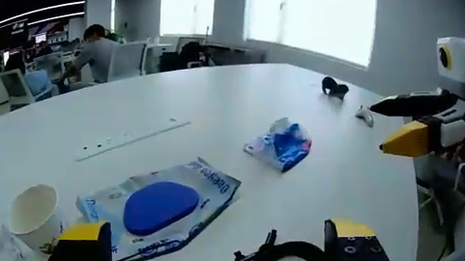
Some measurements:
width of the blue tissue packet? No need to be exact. About 82 mm
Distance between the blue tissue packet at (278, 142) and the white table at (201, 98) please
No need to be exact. About 372 mm
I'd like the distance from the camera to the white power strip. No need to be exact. About 433 mm
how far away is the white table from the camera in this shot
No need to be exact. About 687 mm
